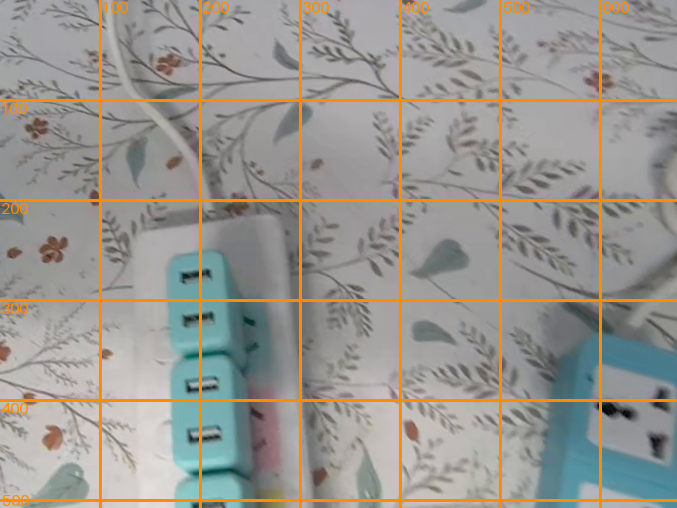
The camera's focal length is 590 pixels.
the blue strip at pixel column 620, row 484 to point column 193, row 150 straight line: 259 mm
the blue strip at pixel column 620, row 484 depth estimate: 251 mm
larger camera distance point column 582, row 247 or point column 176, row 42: point column 176, row 42
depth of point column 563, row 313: 313 mm
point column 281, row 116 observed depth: 360 mm
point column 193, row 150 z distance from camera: 330 mm
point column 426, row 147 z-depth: 352 mm
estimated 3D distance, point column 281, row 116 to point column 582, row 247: 182 mm
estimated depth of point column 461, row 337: 307 mm
